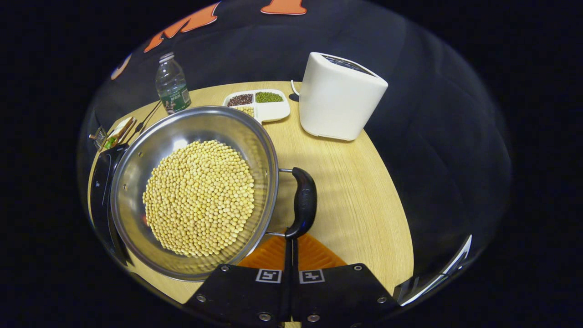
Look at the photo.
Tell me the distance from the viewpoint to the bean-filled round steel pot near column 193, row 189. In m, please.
0.193 metres
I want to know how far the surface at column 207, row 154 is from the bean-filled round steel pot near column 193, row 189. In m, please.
0.072 metres
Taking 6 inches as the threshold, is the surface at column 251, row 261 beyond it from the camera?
no
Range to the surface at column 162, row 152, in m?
0.205 metres
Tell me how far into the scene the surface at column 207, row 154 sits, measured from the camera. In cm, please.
22.3 centimetres
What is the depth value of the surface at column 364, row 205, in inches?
9.0 inches
